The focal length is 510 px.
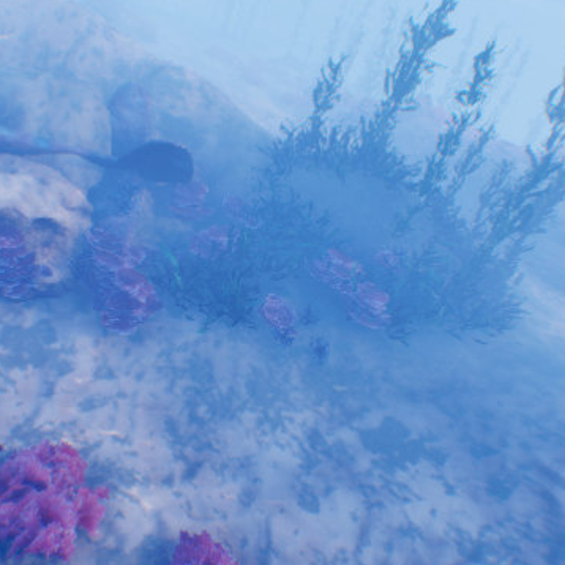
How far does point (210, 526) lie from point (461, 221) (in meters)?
12.4

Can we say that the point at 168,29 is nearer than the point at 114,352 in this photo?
No

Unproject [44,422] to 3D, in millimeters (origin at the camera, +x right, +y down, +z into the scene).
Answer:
(-4247, 2492, 8713)

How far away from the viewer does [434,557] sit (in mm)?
8070

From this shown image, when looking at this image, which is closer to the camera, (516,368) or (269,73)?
(516,368)

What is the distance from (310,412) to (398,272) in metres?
5.28

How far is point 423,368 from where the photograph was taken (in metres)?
11.9

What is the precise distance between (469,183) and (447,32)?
10.6 metres

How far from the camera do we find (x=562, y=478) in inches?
364

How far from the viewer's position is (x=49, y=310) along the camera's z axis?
10.8m

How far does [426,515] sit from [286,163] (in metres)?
10.0

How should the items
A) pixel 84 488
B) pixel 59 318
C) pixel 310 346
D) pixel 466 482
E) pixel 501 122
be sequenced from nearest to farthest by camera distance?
pixel 84 488 < pixel 466 482 < pixel 59 318 < pixel 310 346 < pixel 501 122

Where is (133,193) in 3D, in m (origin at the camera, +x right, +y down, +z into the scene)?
(-3.81, -2.27, 12.58)

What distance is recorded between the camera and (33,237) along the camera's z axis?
10.5 metres

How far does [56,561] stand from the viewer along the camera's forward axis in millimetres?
6399

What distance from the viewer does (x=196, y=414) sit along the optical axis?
10.1 metres

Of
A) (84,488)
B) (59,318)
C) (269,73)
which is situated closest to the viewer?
(84,488)

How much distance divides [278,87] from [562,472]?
31.5 m

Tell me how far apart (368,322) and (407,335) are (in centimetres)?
122

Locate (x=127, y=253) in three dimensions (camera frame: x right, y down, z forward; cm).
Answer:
(-377, -70, 1193)

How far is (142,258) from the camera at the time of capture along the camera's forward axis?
12082 mm

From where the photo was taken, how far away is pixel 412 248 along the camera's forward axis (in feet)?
48.4
